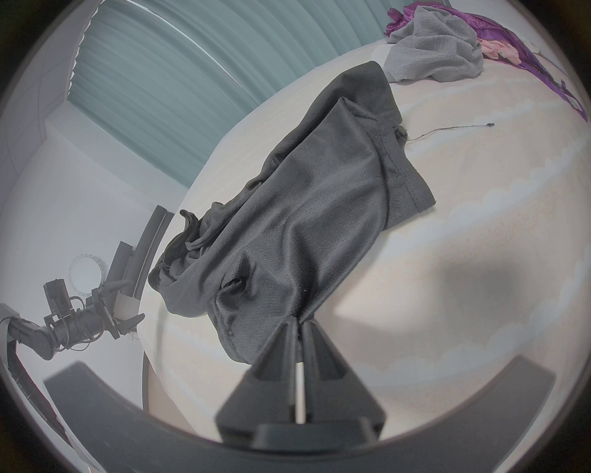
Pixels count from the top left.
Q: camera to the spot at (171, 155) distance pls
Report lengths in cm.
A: about 154.2 cm
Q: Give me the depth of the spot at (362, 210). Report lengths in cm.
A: about 9.8 cm
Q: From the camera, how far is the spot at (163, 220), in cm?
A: about 178.4 cm
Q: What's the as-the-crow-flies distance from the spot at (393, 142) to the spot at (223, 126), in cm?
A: about 177.0 cm
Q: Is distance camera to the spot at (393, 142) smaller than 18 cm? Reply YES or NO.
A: YES
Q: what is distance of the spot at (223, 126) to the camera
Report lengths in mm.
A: about 1310 mm
